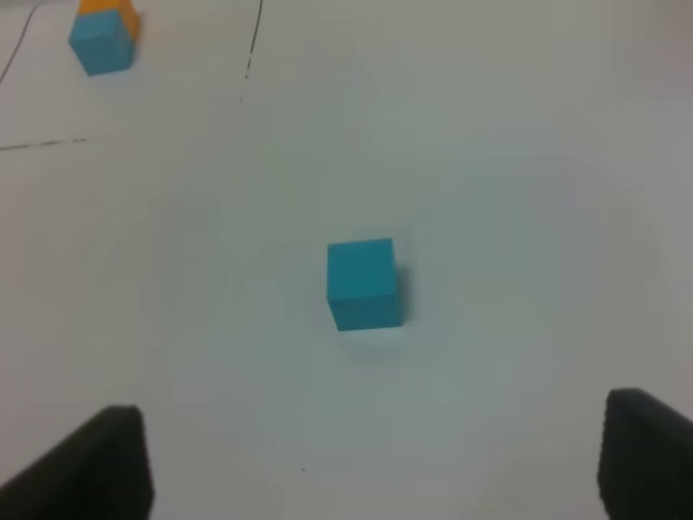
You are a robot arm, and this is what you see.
[request] Need depth of the surface at 261,381 from the camera.
[reply] I'd say 405 mm.
[request] Tell me how far it is between the surface at 144,314 and the surface at 255,311.
[reply] 76 mm
[request] What is the distance between the surface at 36,139 and the surface at 458,387, measured point to point?
[reply] Straight line: 417 mm.
[request] Check which of the surface at 36,139 and the surface at 144,314 is farther from the camera.
[reply] My answer is the surface at 36,139.
[request] From this vantage point, how far off is the surface at 113,208?
[reply] It's 509 mm away.
[request] Camera distance of the surface at 144,75?
[reply] Depth: 606 mm.
